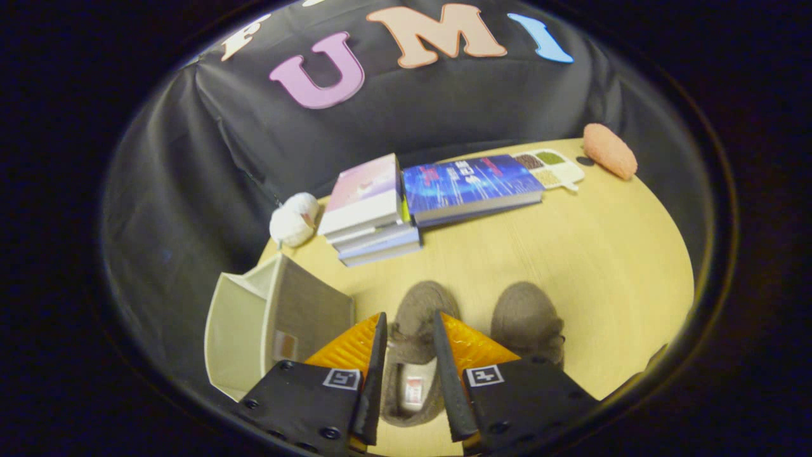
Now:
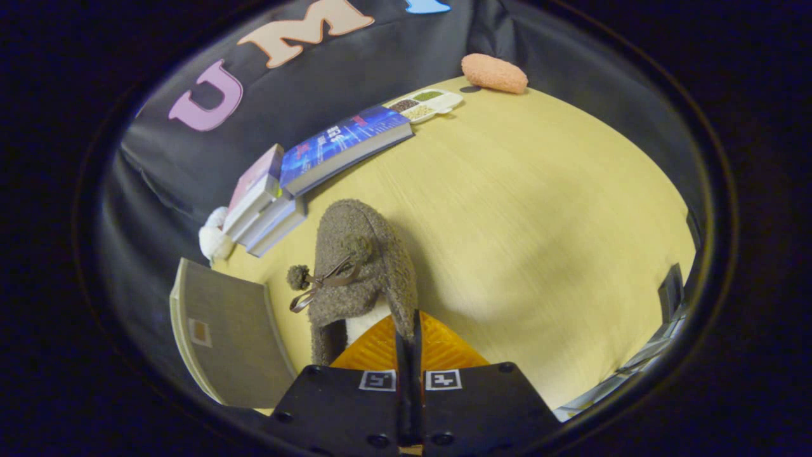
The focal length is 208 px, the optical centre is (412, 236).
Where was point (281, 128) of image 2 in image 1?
[391, 135]
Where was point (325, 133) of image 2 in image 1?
[454, 166]
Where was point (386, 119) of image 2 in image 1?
[521, 176]
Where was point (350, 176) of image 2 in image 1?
[476, 223]
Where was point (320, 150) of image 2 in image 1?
[455, 186]
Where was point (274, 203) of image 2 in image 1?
[397, 225]
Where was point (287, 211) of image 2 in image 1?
[406, 236]
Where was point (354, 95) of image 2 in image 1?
[475, 127]
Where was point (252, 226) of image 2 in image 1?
[359, 237]
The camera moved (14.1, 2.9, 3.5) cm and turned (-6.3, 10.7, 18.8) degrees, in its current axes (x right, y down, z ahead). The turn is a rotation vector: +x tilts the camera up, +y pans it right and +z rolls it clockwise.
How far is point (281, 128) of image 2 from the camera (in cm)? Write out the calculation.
Match in image 1: (391, 135)
Lens distortion: too large to triangulate
Estimated depth ≈ 51.1 cm
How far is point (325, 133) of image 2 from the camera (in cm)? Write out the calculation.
Match in image 1: (454, 166)
Lens distortion: too large to triangulate
Estimated depth ≈ 38.8 cm
